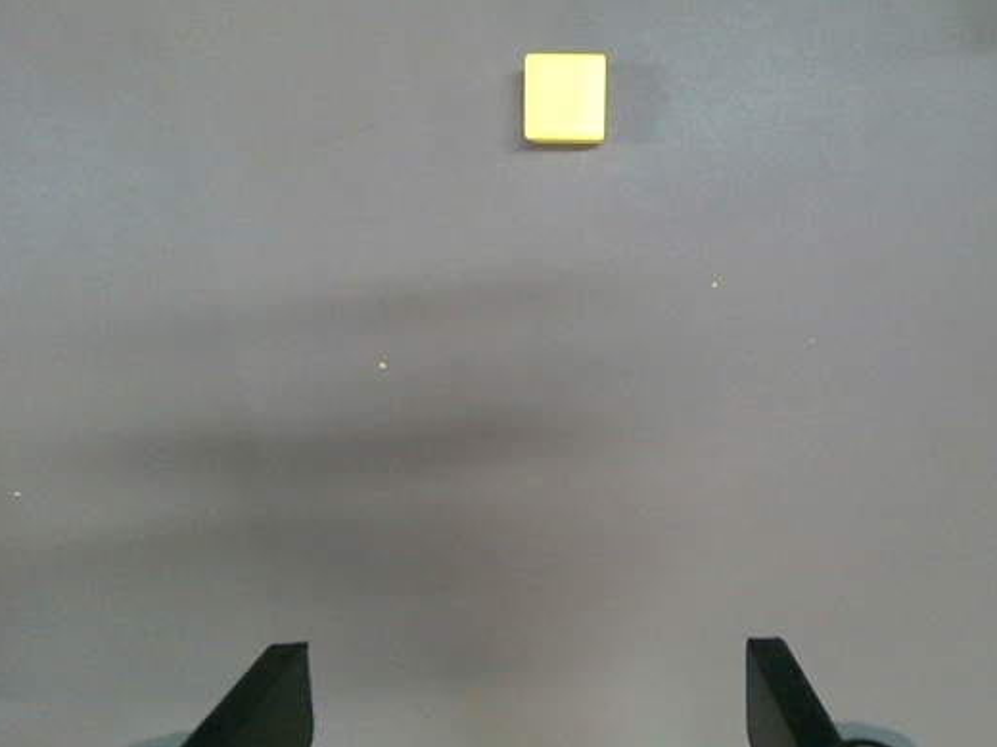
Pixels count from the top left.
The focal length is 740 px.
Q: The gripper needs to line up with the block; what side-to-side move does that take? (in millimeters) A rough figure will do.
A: 7 mm to the right
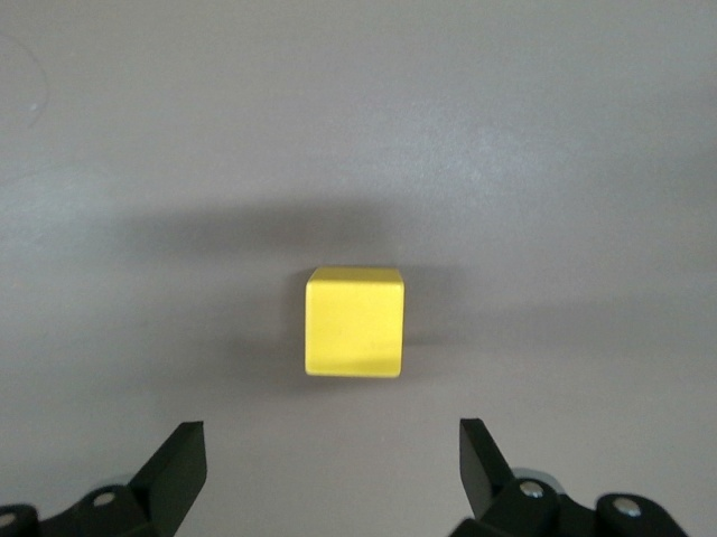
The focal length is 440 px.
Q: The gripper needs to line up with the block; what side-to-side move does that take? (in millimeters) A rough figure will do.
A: 7 mm to the right
